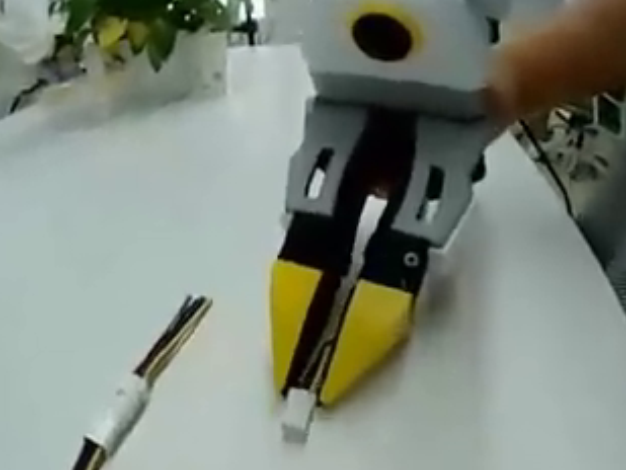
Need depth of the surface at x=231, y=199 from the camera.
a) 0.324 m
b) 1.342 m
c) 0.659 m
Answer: a
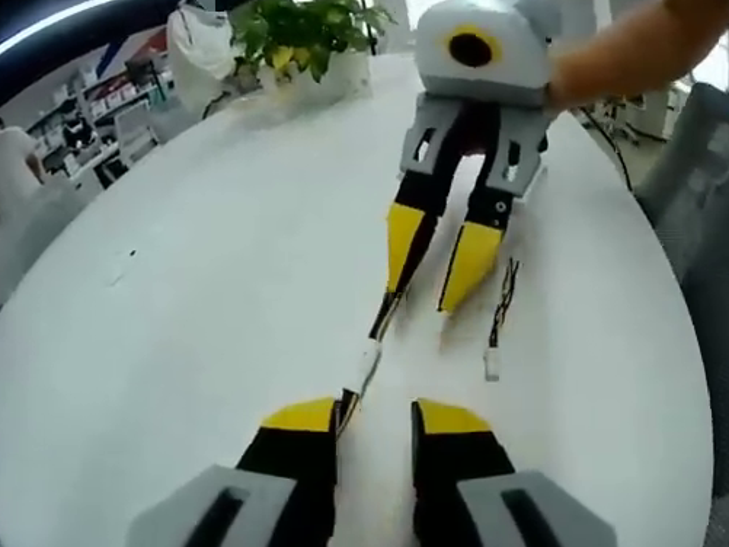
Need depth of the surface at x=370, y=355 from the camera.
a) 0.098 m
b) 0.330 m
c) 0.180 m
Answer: c
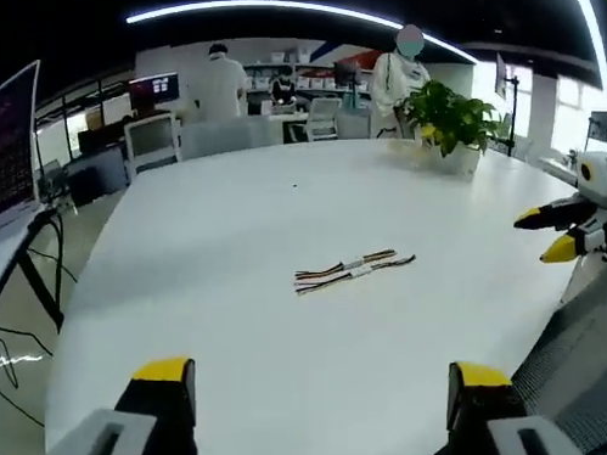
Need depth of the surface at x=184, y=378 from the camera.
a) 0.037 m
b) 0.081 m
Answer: b
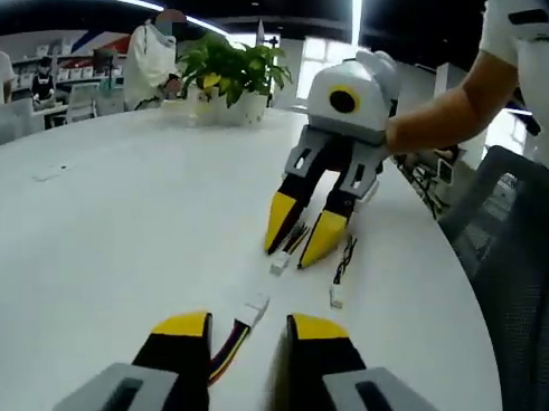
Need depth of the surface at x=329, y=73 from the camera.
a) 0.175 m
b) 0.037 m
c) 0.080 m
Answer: a
